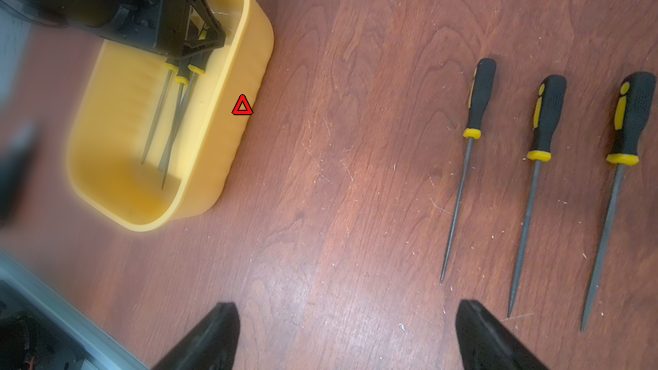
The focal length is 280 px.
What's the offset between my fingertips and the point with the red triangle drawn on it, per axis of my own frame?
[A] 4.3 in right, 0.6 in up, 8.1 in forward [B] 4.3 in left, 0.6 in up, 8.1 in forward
[B] 4.3 in left, 0.6 in up, 8.1 in forward
